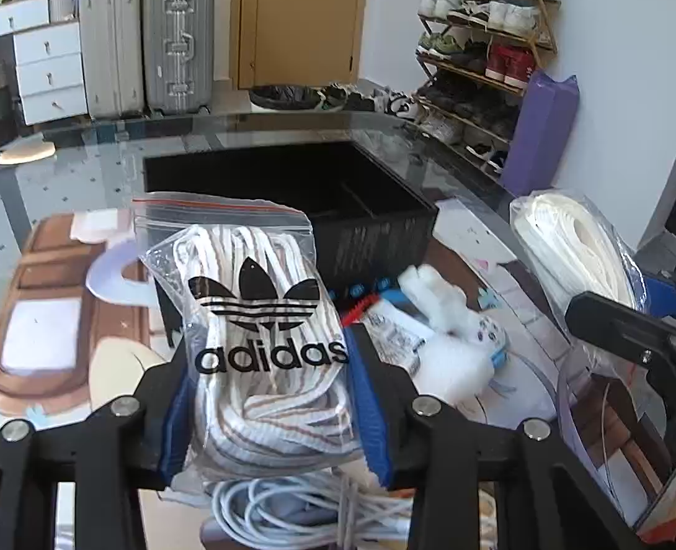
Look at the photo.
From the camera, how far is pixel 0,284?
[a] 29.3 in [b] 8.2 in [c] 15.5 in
b

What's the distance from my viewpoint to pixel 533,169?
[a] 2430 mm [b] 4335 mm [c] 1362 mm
c

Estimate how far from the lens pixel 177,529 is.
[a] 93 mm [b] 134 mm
b

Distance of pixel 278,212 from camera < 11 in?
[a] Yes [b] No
a

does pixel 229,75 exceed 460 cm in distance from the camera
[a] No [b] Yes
a

